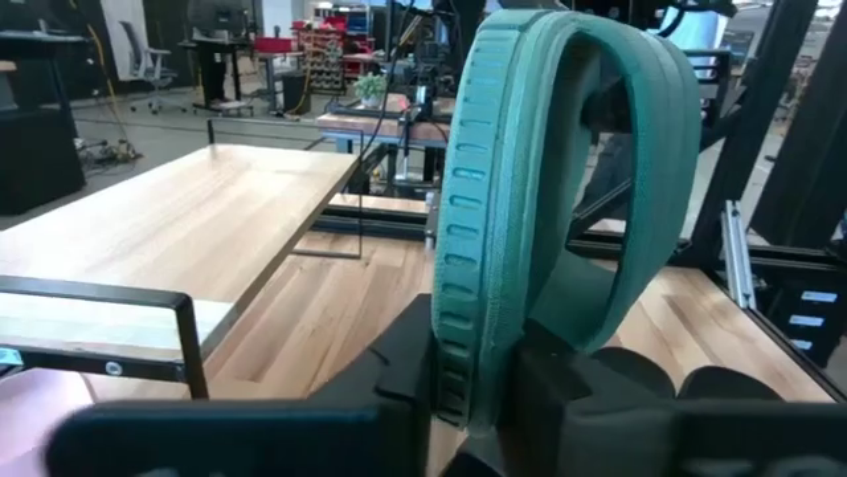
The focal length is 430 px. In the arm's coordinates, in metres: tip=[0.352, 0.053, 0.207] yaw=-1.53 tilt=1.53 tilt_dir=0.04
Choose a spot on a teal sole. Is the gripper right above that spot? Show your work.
Teal sole: at (483, 239)
Going straight down, the gripper lands at: (466, 317)
Offset right in the image ≈ -0.001 m
Offset up in the image ≈ -0.019 m (as if seen from straight overhead; perspective puts the point's pixel above the landing spot)
Image right, in the arm's axes = (cos(yaw), sin(yaw)) = (cos(-1.53), sin(-1.53)) = (0.041, -0.999)
Image up, in the arm's axes = (-sin(yaw), cos(yaw)) = (0.999, 0.041)
Move = offset right × image right + offset up × image up = -0.001 × (0.041, -0.999) + (-0.019) × (0.999, 0.041) = (-0.019, 0.000) m
New position = tip + move = (0.352, 0.053) + (-0.019, 0.000) = (0.333, 0.053) m
Distance to move = √((-0.019)² + 0.000²) = 0.019 m
Lined up (within 0.02 m)? 0.019 < 0.02, so yes
